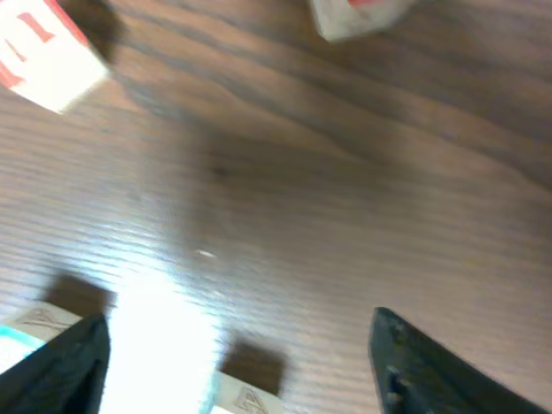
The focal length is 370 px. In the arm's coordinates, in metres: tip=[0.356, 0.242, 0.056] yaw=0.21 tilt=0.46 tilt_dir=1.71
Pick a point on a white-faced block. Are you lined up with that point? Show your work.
White-faced block: at (28, 40)
Spot straight below the gripper: (228, 291)
Error right in the picture ≈ -0.069 m
Error up in the picture ≈ 0.091 m
Picture right, in the arm's axes = (cos(yaw), sin(yaw)) = (cos(0.21), sin(0.21)) = (0.978, 0.208)
Picture up, in the arm's axes = (-sin(yaw), cos(yaw)) = (-0.208, 0.978)
Move = error right × picture right + error up × picture up = -0.069 × (0.978, 0.208) + 0.091 × (-0.208, 0.978) = (-0.086, 0.075) m
Target = tip + move = (0.356, 0.242) + (-0.086, 0.075) = (0.270, 0.317) m
Distance to move = √((-0.086)² + 0.075²) = 0.114 m
Lined up (within 0.02 m)? 0.114 ≥ 0.02, so no
